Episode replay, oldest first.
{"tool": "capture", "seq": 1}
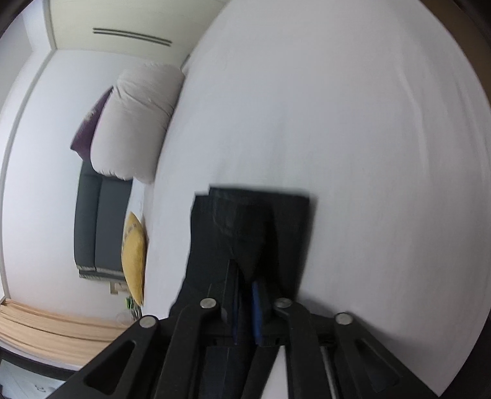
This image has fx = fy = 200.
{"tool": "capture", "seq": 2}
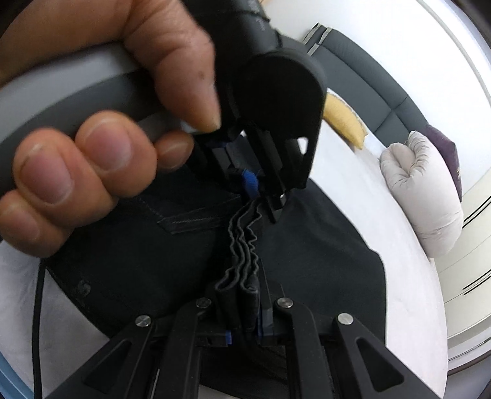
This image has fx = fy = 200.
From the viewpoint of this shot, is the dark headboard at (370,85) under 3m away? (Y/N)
Y.
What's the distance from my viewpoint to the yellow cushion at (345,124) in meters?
0.706
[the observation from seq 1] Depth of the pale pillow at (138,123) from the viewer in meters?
0.716
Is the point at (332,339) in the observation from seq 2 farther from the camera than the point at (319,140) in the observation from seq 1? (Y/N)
N.
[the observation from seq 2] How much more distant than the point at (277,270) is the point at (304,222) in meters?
0.053
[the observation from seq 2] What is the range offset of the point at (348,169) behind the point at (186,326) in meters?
0.425
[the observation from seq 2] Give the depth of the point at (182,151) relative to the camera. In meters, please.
0.076
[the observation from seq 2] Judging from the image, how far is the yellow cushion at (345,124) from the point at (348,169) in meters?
0.335
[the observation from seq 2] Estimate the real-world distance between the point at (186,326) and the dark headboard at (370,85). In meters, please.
1.861
